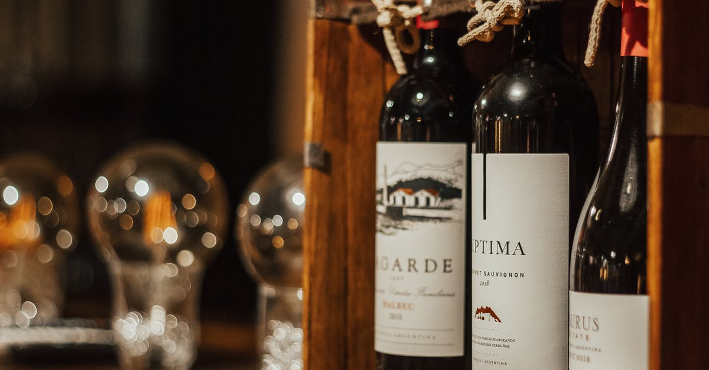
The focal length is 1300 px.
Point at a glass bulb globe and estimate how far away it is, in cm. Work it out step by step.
Position in the image: (273, 224)
Edge pixels: (270, 284), (276, 161)
Span in the image = √((276 - 270)² + (284 - 161)²) = 123 px
True span ≈ 12.2 cm
Distance = focal length · true span / span in the image = 1300 · 12.2 / 123 = 128.9 cm
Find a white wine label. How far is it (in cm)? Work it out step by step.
Position in the image: (519, 260)
Edge pixels: (519, 366), (521, 154)
Span in the image = √((521 - 519)² + (366 - 154)²) = 212 px
True span ≈ 14.7 cm
Distance = focal length · true span / span in the image = 1300 · 14.7 / 212 = 90.1 cm
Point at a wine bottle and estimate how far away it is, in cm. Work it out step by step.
Position in the image: (422, 210)
Edge pixels: (417, 369), (433, 23)
Span in the image = √((433 - 417)² + (369 - 23)²) = 346 px
True span ≈ 25.8 cm
Distance = focal length · true span / span in the image = 1300 · 25.8 / 346 = 96.9 cm
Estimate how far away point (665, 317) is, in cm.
80.1
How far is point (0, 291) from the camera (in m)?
1.714
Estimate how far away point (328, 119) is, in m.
1.047
